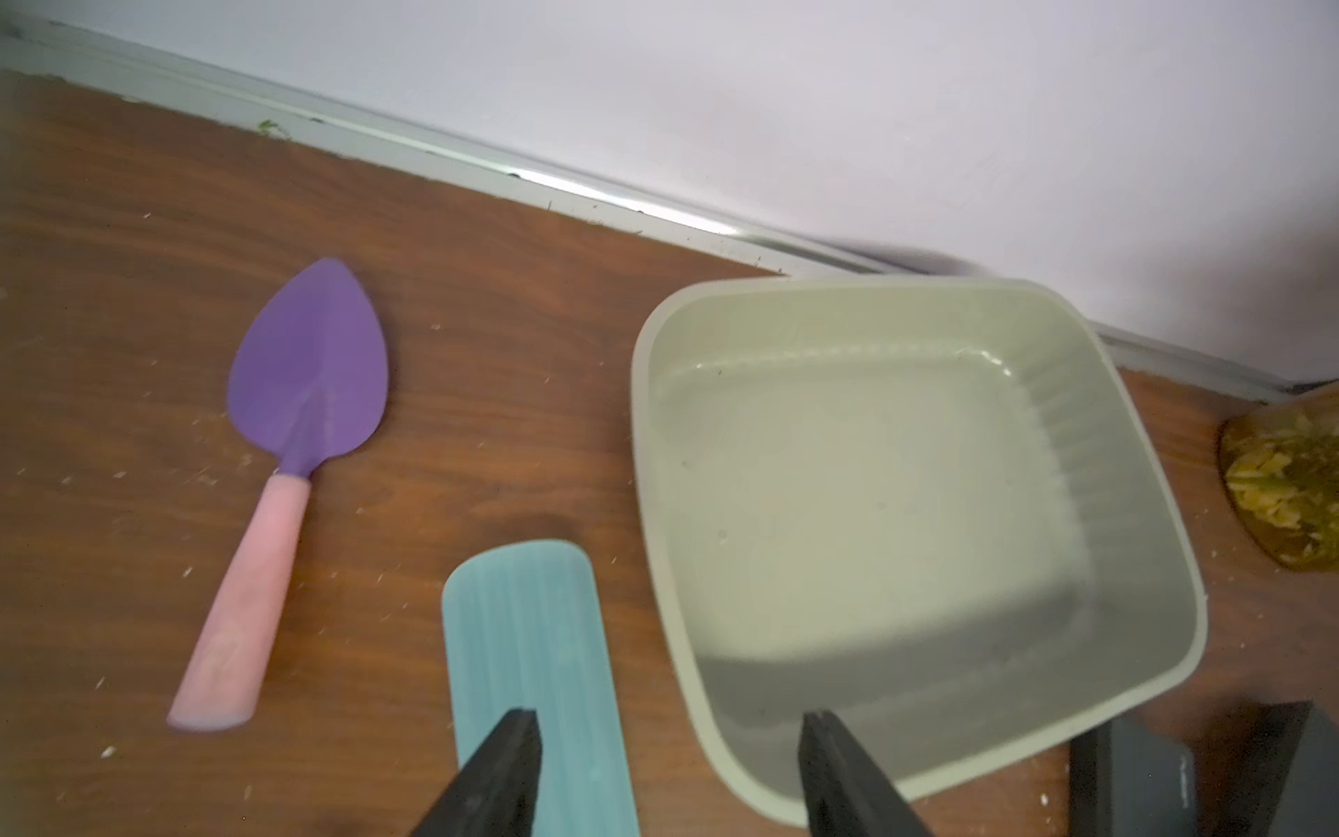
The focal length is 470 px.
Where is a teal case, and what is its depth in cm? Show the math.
Pixel: (527, 652)
Endpoints: (453, 711), (612, 684)
Span in the image = sqrt((612 - 453)^2 + (711 - 684)^2) = 161 px
Physical span ≈ 7.7 cm
Depth = focal length * physical span / span in the image = 470 * 7.7 / 161 = 22.5 cm
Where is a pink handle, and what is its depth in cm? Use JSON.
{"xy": [225, 672], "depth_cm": 19.1}
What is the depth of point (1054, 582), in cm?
33.1
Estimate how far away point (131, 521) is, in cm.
22.6
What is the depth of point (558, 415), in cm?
29.4
